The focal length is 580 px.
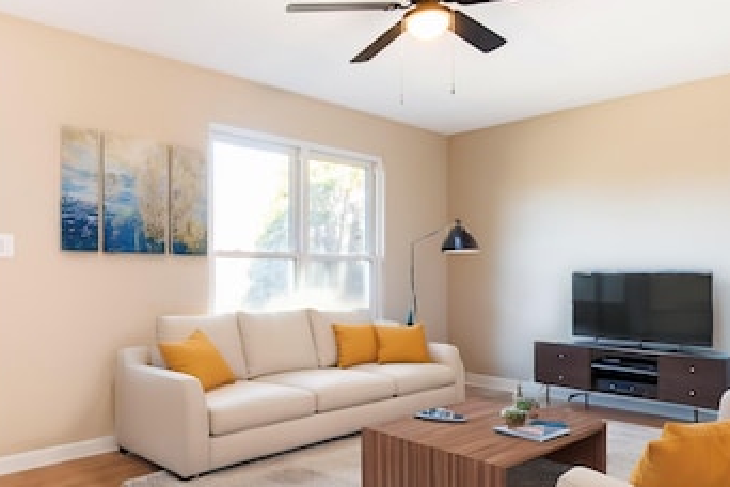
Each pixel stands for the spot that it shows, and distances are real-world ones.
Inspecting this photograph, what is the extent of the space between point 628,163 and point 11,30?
468 cm

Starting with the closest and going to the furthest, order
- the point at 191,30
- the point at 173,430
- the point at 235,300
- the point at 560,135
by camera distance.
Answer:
1. the point at 173,430
2. the point at 191,30
3. the point at 235,300
4. the point at 560,135

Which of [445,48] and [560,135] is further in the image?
[560,135]

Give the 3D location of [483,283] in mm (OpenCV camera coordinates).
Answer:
(1181, 420, 6037)

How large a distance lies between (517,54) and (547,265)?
2197mm

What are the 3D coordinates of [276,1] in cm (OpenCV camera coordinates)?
(-50, -132, 324)

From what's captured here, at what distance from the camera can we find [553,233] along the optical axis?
219 inches

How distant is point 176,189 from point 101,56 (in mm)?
957

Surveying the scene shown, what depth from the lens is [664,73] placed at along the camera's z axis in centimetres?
463

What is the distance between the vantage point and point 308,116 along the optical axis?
5004mm

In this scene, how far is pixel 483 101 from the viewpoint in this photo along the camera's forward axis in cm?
519

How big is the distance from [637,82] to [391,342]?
2.79 meters

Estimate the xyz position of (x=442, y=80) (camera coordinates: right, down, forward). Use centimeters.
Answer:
(57, -124, 460)

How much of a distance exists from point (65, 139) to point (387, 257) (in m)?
3.10

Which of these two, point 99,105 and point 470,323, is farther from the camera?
point 470,323

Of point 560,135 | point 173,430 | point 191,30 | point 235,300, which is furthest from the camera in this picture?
point 560,135

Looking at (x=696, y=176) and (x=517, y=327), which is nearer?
(x=696, y=176)

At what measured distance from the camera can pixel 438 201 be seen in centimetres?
629

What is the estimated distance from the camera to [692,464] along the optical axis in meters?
1.50

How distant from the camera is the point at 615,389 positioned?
4.68m

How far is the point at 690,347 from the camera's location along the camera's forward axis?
4.63m

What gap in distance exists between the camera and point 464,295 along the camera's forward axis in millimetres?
6191

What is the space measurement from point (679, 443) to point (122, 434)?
124 inches
